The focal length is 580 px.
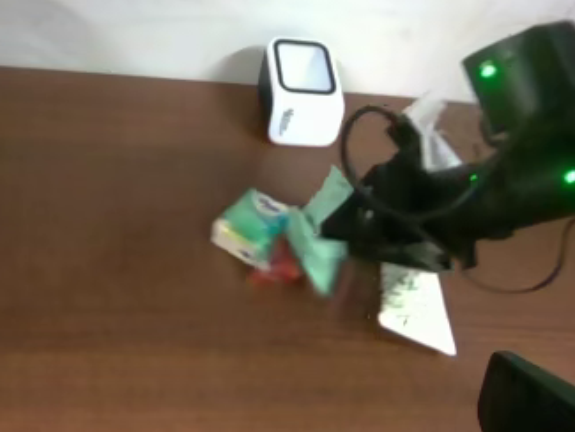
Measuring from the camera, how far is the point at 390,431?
0.474 metres

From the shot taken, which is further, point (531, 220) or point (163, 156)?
point (163, 156)

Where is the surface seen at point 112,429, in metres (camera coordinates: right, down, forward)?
(-0.127, 0.155, 0.409)

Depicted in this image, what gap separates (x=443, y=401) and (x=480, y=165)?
207mm

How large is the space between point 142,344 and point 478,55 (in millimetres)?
332

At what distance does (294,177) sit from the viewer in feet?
2.215

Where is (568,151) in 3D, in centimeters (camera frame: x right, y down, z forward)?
(17.1, -4.1, 38.0)

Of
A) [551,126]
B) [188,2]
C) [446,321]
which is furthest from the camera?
[188,2]

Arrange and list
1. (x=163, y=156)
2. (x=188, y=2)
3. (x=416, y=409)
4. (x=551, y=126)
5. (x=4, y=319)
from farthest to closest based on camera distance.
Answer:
(x=188, y=2) → (x=163, y=156) → (x=416, y=409) → (x=4, y=319) → (x=551, y=126)

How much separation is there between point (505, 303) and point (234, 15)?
1.506ft

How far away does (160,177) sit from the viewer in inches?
24.27

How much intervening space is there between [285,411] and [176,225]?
0.695 ft

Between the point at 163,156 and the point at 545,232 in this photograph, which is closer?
the point at 163,156

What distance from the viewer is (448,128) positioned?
0.842 m

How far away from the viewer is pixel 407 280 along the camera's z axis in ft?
1.775

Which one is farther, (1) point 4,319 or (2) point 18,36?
(2) point 18,36

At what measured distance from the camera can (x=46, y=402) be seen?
0.408m

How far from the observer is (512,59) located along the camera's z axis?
1.282 ft

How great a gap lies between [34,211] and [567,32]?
1.518ft

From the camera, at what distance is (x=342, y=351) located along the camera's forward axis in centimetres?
51.6

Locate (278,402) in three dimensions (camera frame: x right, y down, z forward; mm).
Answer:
(-9, 146, 463)

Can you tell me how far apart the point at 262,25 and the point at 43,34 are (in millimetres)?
284

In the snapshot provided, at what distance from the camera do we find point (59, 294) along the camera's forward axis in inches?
18.74
